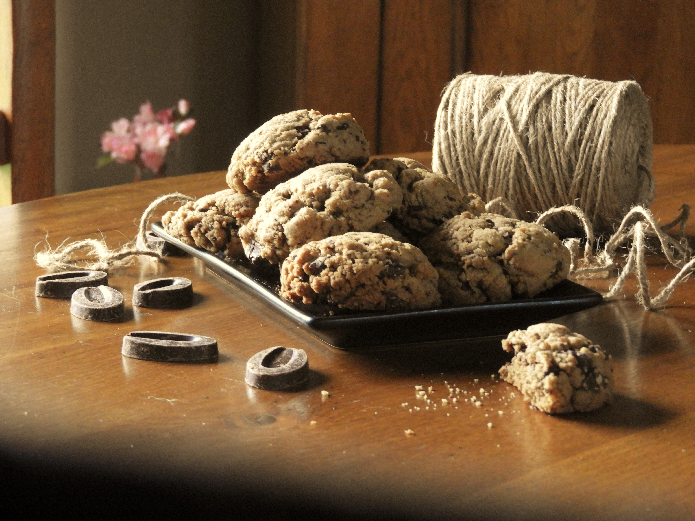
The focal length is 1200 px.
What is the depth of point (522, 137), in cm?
63.9
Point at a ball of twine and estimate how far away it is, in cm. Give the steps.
Location: (549, 145)
Opposite edges: (436, 122), (651, 164)
Apparent size = √((651 − 436)² + (164 − 122)²) = 219 px
True size ≈ 11.7 cm
Distance from the camera = focal length × true size / apparent size = 1200 × 11.7 / 219 = 64.1 cm
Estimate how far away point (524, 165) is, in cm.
64.2
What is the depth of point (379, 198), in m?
0.49
